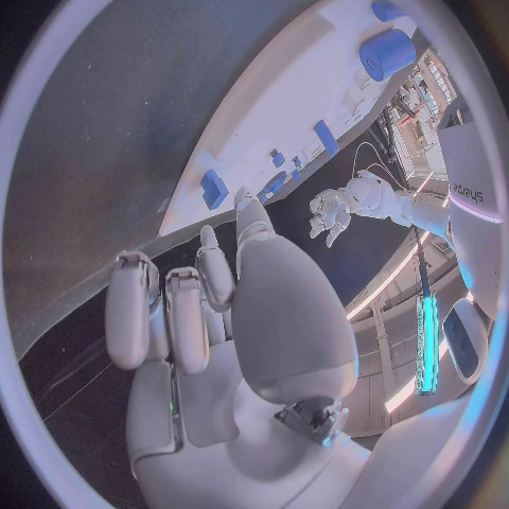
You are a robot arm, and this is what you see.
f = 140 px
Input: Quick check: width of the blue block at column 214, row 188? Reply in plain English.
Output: I'd say 2.0 centimeters.
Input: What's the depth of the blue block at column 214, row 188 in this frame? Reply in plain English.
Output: It's 12.2 centimeters away.
